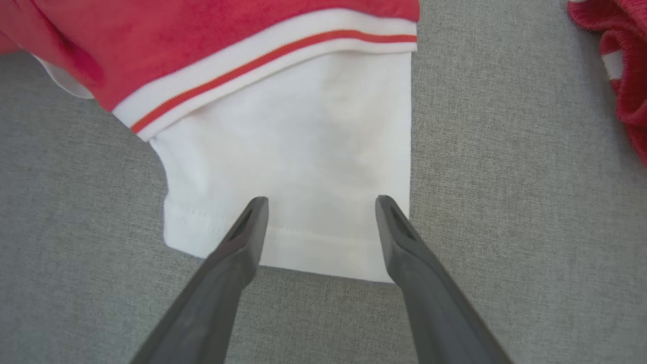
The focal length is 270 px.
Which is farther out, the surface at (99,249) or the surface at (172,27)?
surface at (99,249)
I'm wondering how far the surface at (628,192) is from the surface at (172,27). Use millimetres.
233
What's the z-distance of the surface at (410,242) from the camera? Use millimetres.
82
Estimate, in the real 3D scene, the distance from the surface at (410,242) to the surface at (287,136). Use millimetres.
72
